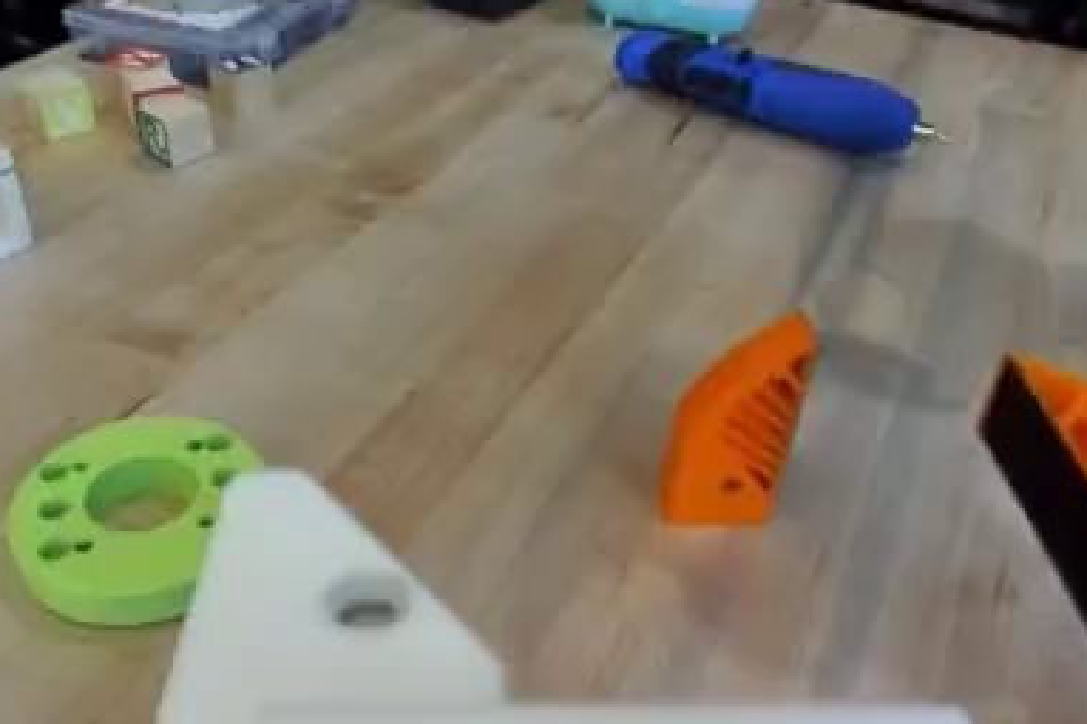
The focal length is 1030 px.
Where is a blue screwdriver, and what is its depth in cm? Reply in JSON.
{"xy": [832, 109], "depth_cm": 64.8}
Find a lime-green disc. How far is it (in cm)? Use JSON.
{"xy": [112, 574], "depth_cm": 33.5}
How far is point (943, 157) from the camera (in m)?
0.673
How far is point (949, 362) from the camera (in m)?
0.490
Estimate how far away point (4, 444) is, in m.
0.406
